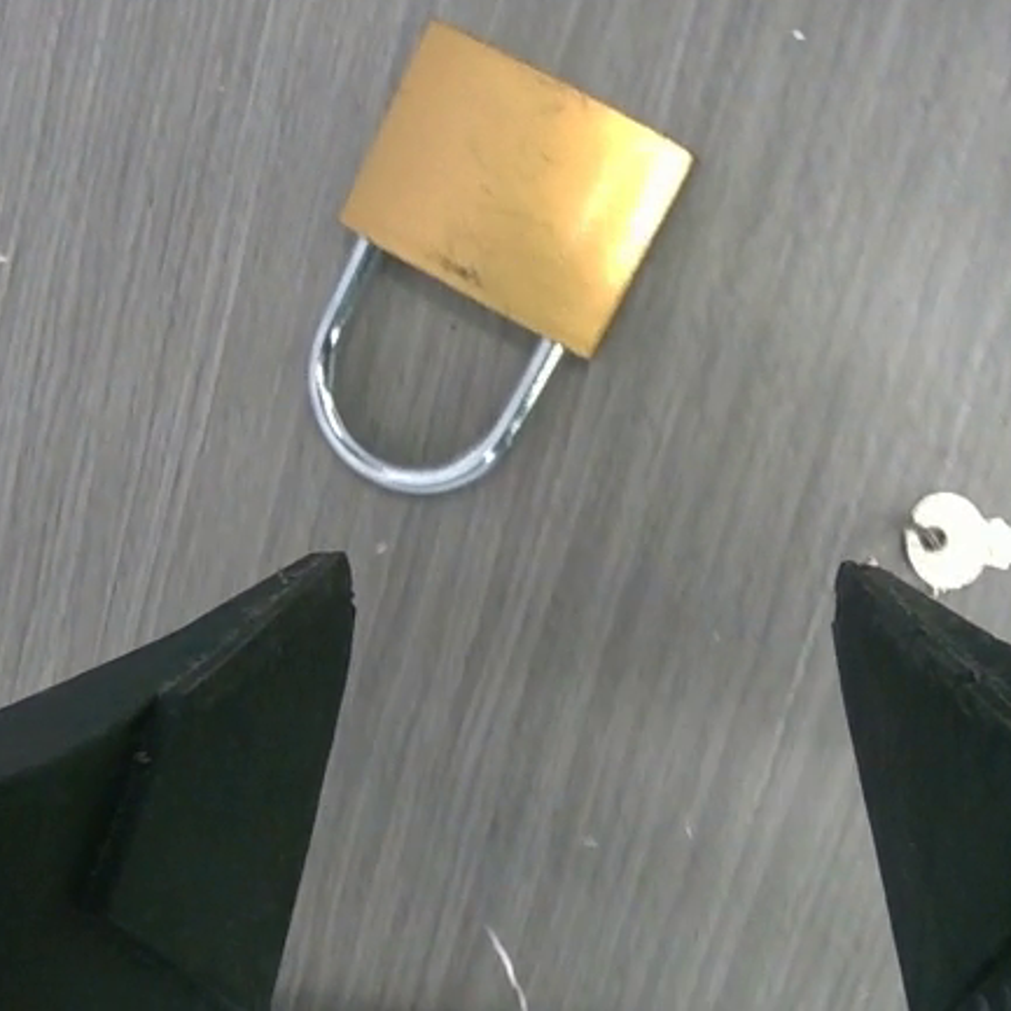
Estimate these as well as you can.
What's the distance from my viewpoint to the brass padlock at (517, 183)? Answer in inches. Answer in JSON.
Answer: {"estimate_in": 8.6}
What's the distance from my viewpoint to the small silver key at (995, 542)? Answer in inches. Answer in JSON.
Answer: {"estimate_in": 8.9}
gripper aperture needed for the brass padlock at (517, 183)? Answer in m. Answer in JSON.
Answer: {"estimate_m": 0.065}
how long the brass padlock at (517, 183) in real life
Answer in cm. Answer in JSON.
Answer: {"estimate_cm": 10.0}
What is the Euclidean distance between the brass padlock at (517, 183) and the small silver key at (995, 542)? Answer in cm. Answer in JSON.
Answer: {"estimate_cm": 13.2}
